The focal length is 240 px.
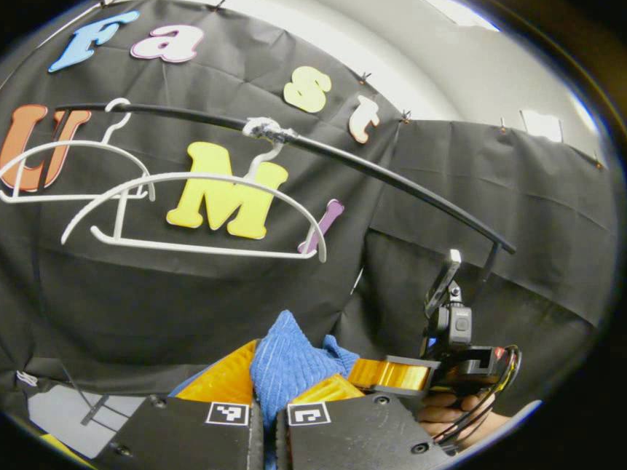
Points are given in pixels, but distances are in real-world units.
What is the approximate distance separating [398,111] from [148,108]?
1.172 metres

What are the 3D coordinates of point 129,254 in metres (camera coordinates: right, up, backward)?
(-0.497, -0.059, -0.491)

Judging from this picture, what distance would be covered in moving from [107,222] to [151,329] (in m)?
0.450

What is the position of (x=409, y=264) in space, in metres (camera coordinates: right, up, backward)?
(0.474, -0.157, -1.061)

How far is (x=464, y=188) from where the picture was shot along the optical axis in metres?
0.856

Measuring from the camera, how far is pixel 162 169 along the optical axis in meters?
0.500

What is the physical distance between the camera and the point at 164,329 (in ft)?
2.050

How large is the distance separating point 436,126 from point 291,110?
0.761m

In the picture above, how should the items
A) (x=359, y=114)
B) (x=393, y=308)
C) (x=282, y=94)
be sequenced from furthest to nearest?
(x=393, y=308)
(x=359, y=114)
(x=282, y=94)

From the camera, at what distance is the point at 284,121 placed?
69.2 centimetres

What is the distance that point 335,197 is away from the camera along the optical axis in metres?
0.907

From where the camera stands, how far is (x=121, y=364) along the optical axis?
1.766ft

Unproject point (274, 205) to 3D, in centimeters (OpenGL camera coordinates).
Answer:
(-12.9, 11.4, -77.4)

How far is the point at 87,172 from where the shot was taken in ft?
1.152

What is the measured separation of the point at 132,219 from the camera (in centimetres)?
47.9

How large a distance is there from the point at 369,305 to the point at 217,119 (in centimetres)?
114.0

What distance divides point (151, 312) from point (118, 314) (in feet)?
0.395

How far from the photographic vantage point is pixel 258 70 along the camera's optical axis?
22.31 inches

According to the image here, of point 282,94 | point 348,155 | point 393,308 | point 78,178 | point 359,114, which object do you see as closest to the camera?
point 348,155

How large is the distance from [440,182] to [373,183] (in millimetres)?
328

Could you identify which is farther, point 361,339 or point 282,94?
point 361,339

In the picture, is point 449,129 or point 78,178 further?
point 449,129

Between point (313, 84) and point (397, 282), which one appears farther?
point (397, 282)
